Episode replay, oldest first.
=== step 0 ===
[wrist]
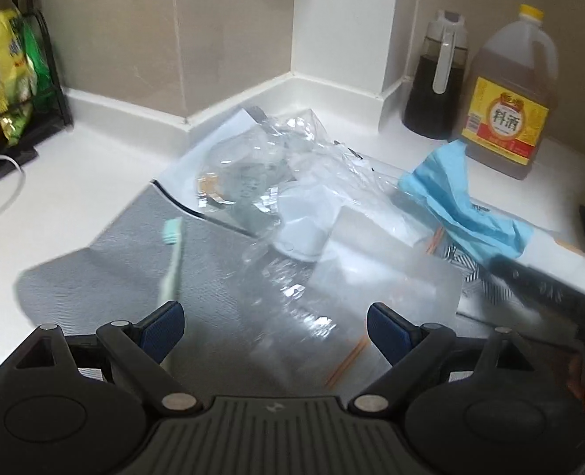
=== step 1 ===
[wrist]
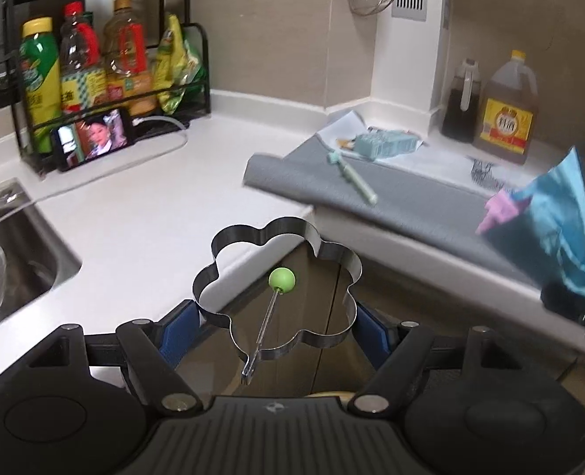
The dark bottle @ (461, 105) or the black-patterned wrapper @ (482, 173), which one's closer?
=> the black-patterned wrapper
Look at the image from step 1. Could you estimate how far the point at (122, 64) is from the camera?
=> roughly 49.8 centimeters
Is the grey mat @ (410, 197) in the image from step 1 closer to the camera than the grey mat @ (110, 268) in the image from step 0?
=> nope
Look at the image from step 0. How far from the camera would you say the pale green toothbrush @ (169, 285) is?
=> roughly 23.7 centimeters
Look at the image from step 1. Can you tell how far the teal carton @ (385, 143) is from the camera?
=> roughly 50.5 centimeters
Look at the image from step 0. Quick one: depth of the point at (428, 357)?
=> roughly 8.0 centimeters
